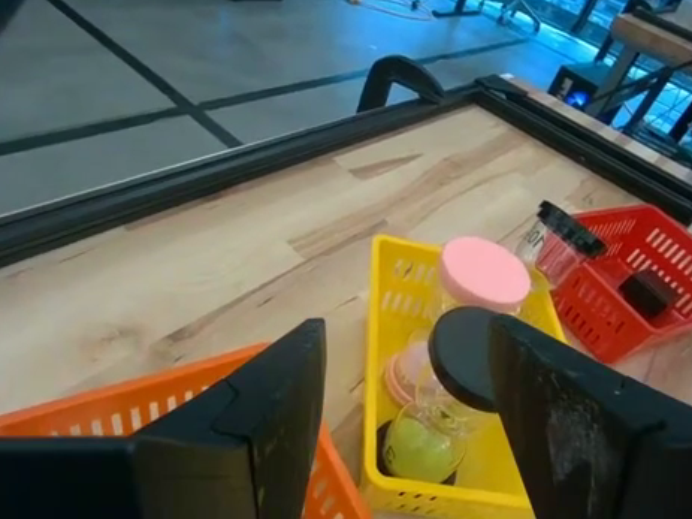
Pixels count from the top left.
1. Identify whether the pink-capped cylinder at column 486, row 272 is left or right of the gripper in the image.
right
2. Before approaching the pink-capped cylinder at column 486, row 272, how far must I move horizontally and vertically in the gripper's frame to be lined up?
4.4 cm right, then 2.9 cm down.
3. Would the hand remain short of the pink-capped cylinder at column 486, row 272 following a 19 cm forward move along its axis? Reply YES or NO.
NO.
